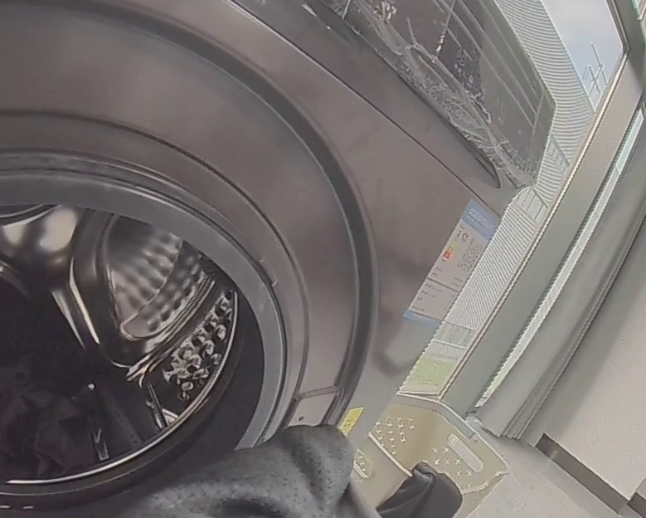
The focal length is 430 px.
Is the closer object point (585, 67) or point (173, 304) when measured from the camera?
point (173, 304)

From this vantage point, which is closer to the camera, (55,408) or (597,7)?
(55,408)

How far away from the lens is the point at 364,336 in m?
0.34

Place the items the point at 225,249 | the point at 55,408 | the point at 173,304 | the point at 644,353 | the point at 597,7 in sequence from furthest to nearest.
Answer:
the point at 644,353
the point at 597,7
the point at 173,304
the point at 55,408
the point at 225,249

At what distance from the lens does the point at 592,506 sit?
1763 millimetres

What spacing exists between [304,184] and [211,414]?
0.756ft

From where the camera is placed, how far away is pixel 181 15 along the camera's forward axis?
0.16 m

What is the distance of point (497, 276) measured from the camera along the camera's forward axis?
1844mm

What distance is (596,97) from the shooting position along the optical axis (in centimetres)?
177.2

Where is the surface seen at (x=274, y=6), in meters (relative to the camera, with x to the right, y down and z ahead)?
(-0.022, -0.117, 0.180)

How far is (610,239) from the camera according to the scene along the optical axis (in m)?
1.87

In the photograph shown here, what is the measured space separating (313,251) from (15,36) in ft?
0.66

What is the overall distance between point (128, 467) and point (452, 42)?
43.3 centimetres

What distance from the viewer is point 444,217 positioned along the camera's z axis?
12.82 inches

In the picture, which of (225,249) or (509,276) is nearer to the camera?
(225,249)

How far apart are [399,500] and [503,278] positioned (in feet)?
4.88

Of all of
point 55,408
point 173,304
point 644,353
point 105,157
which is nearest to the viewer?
point 105,157

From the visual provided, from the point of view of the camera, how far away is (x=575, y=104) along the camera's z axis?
5.482ft

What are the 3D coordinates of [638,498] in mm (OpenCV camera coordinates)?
(1717, 1299, 1867)

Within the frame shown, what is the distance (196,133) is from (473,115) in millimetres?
187

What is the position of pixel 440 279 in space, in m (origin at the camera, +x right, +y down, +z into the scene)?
(0.100, 0.017, 0.361)

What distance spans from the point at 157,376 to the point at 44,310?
0.19 meters

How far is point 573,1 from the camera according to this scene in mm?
1366
